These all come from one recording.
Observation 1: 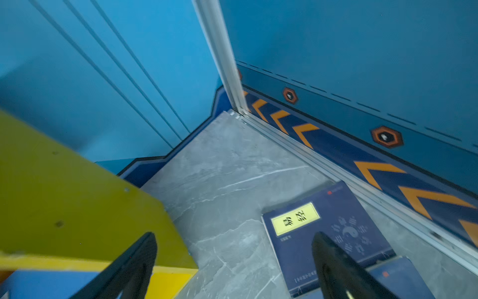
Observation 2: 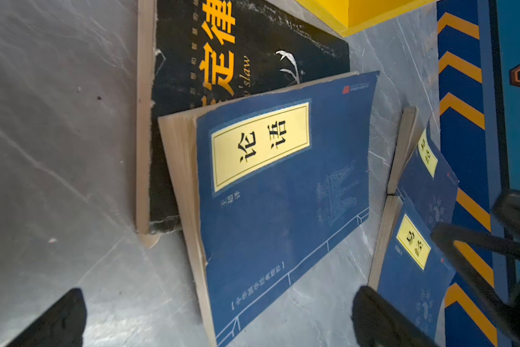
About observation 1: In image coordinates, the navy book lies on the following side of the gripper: right.
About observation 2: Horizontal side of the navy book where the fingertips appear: left
